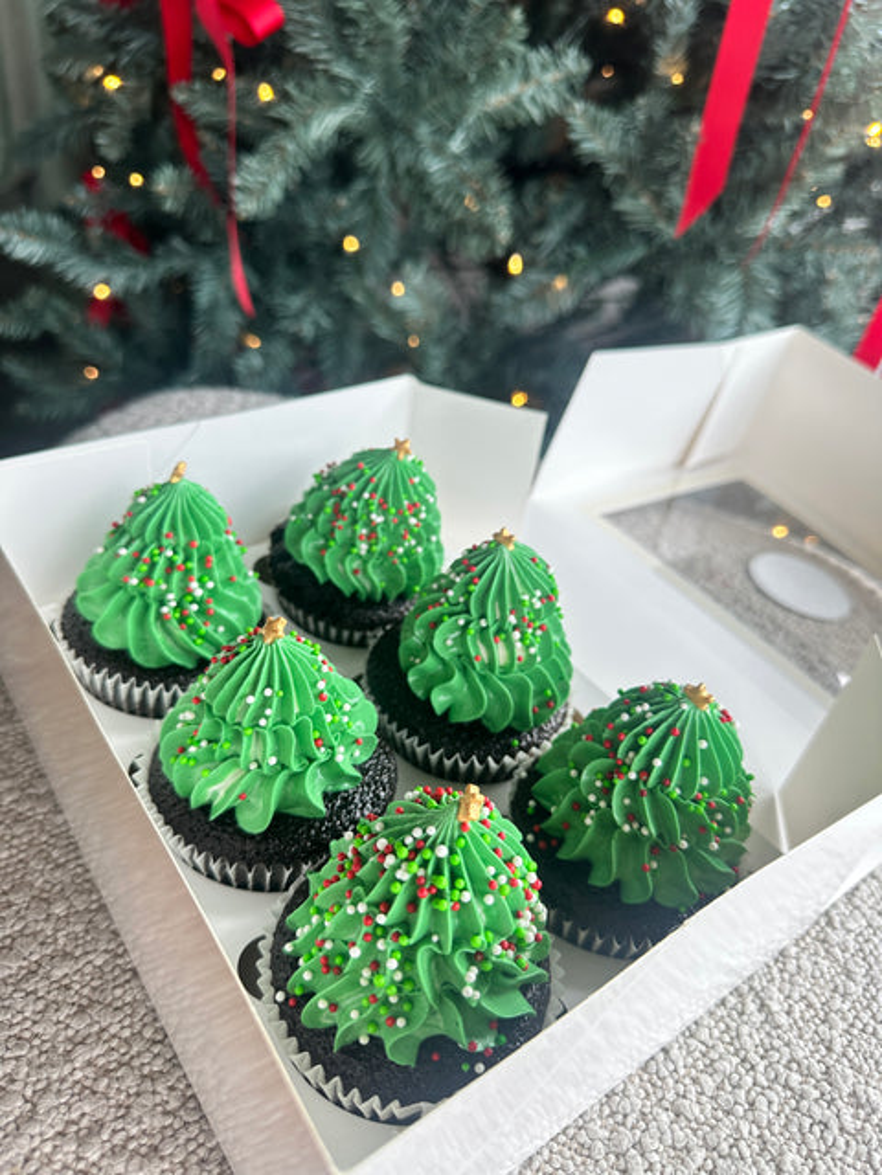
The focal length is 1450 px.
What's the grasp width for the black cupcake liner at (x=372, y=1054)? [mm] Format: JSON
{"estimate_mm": 61}
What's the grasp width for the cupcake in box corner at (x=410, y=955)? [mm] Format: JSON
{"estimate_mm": 71}
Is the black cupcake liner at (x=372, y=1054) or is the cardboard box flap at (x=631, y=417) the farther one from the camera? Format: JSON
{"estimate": "cardboard box flap"}
